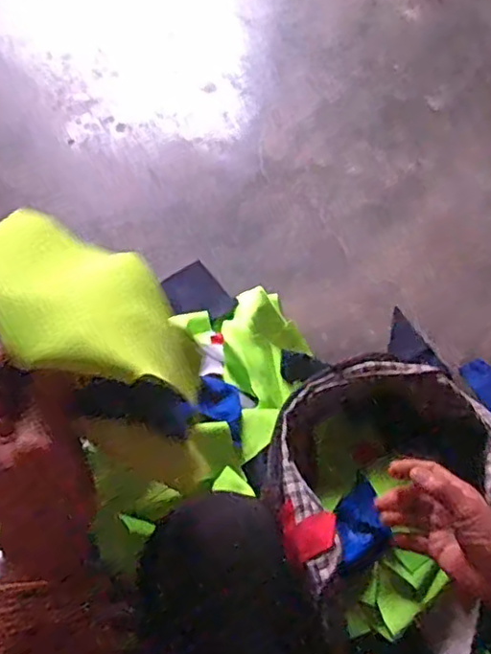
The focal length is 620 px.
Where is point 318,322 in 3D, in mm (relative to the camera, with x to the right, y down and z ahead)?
(124, -7, 1022)

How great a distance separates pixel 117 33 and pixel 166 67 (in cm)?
13.7

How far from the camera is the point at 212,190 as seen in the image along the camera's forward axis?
115.1 cm

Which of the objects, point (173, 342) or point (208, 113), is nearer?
point (173, 342)

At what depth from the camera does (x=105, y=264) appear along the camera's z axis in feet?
1.288

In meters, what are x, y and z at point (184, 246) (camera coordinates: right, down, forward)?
(-0.102, -0.137, 1.101)

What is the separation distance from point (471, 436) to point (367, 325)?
1.032 feet

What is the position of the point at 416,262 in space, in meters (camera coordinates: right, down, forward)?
(0.300, -0.111, 1.062)

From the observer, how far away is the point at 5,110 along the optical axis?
1251 millimetres

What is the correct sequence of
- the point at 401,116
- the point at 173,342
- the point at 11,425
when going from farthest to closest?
the point at 401,116 > the point at 173,342 > the point at 11,425

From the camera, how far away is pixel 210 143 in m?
1.191

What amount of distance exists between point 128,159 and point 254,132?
236 millimetres

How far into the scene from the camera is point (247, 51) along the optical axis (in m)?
1.287

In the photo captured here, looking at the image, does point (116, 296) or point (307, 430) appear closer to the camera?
point (116, 296)

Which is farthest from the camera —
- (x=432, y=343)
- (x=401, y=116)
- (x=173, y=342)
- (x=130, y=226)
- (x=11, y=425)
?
(x=401, y=116)

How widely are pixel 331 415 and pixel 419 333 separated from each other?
29.6 cm

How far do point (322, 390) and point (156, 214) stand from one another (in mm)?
512

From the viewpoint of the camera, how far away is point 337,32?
4.384 feet

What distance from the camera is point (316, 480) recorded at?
0.768 metres

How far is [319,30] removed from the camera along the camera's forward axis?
4.351ft

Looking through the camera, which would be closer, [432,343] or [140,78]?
[432,343]

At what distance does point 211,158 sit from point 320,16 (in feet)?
1.423

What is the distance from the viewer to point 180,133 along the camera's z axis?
120.4cm
